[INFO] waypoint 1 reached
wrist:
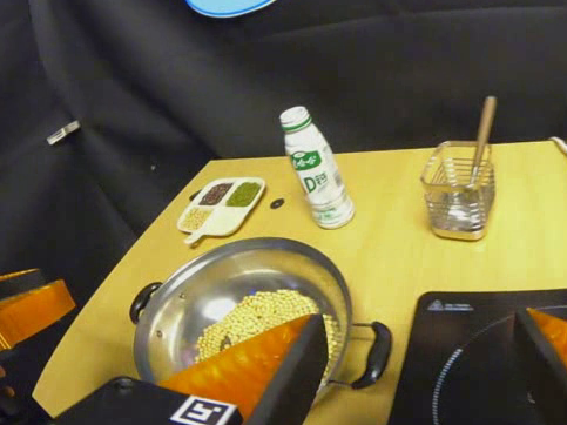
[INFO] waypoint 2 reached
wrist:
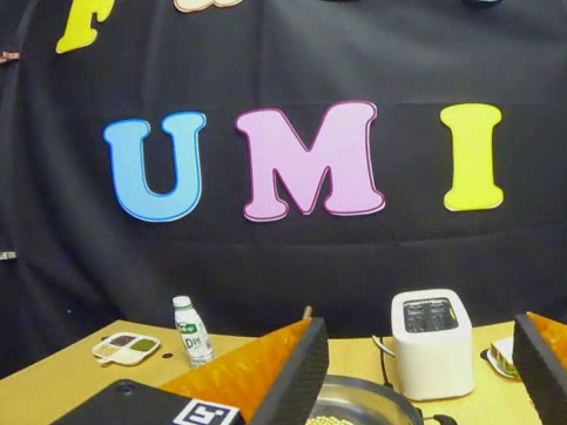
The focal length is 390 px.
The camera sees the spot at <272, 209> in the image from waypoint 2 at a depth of 1025 millimeters.
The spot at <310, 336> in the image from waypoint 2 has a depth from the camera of 140 millimeters.
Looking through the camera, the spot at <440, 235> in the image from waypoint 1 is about 464 millimeters away.
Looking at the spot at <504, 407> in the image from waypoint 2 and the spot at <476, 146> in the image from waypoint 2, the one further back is the spot at <476, 146> in the image from waypoint 2.
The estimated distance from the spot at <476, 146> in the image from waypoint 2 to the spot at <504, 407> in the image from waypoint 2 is 748 millimeters.
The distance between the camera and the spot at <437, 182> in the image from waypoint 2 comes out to 925 millimeters.
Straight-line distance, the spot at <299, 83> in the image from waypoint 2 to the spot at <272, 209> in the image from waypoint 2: 388 millimeters.
